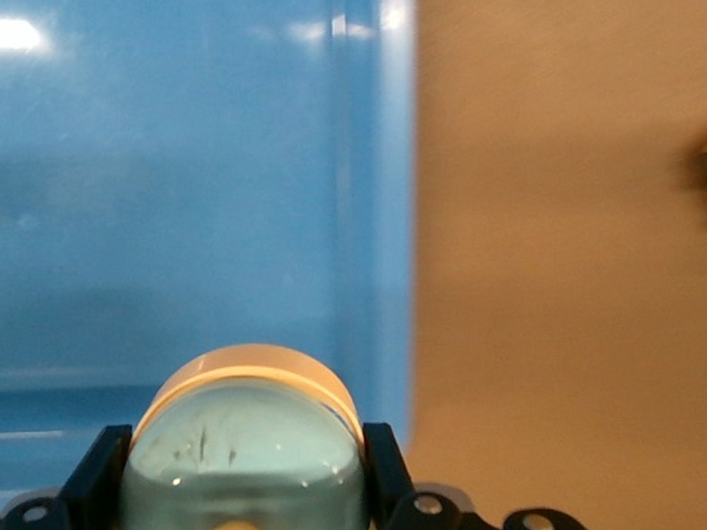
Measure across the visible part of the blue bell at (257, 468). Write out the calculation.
Physical size ≈ 5.3 cm
Endpoints: (125, 468), (363, 468)
Apparent size = 363 - 125 = 238 px
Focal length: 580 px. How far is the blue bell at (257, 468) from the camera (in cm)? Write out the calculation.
Distance from the camera = focal length · physical size / apparent size = 580 · 5.3 / 238 = 12.9 cm
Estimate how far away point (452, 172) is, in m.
0.261
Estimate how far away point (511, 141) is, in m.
0.258
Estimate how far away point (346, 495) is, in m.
0.125
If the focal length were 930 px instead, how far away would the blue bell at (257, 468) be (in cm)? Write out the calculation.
Distance from the camera = focal length · physical size / apparent size = 930 · 5.3 / 238 = 20.7 cm
